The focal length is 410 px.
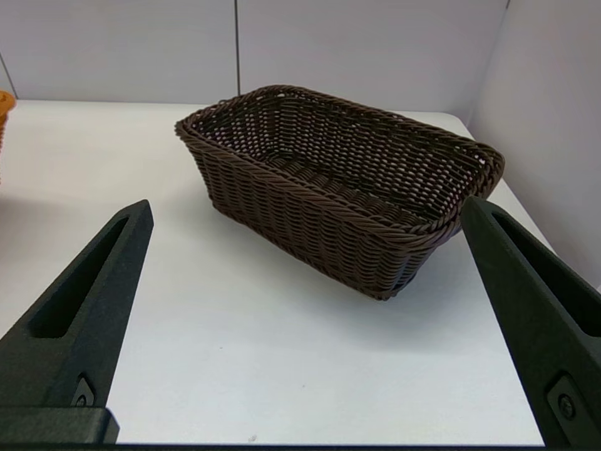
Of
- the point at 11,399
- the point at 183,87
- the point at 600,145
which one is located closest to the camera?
the point at 11,399

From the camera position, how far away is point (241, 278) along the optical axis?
0.36 m

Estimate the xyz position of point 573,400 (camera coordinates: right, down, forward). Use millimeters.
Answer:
(50, 32, 78)

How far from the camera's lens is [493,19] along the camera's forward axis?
0.59 m

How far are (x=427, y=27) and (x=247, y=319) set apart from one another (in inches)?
19.89

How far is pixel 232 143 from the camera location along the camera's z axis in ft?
1.55

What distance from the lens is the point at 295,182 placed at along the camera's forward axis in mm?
335

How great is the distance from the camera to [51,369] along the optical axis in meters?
0.06

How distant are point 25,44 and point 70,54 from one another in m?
0.07

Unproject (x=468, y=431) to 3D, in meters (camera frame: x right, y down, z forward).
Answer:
(0.107, 0.133, 0.266)

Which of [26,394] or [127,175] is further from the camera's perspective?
[127,175]

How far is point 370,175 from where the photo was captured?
0.48 meters

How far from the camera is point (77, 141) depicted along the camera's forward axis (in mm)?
568

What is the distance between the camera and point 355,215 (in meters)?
0.31

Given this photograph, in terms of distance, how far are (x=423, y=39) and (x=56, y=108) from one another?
60.4cm

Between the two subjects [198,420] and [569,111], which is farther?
[569,111]

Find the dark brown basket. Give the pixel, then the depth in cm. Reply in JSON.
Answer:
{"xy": [343, 181], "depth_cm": 49.4}

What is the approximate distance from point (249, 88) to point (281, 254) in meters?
0.37
